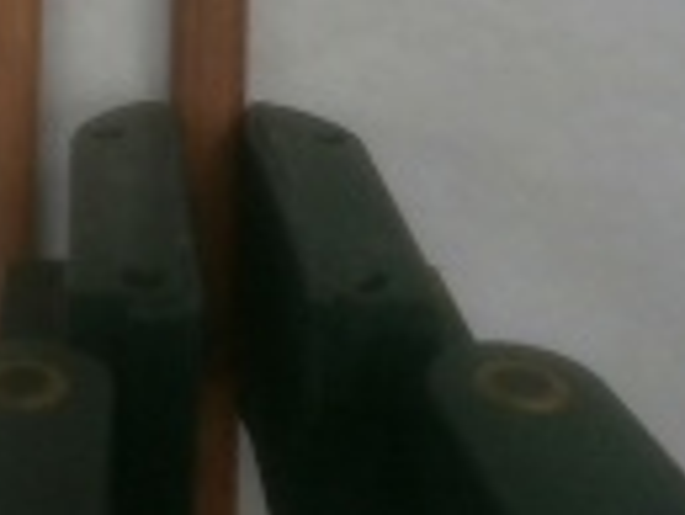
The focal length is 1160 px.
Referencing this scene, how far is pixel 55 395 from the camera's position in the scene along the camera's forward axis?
0.06 metres

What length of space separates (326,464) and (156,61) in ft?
0.13

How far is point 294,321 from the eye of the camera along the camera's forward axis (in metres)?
0.07

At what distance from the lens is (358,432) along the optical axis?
73 mm

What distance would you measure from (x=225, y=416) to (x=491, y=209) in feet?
0.12

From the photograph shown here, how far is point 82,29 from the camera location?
0.324ft

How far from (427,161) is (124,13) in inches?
1.32

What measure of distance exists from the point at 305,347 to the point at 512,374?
0.039 feet

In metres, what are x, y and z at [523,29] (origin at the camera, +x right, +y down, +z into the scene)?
(0.016, -0.022, 0.112)

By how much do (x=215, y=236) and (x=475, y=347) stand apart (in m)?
0.03

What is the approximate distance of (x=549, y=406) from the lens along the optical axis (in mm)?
70

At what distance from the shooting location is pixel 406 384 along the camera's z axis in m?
0.07

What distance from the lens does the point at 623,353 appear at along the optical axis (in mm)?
122

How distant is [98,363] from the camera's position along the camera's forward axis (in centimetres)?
6.6

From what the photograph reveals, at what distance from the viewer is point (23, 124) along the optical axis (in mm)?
100

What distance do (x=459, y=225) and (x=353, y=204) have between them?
0.04 m

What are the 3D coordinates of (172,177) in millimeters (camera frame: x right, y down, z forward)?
(-12, -6, 81)

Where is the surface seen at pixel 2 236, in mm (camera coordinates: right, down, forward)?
(-30, -2, 99)
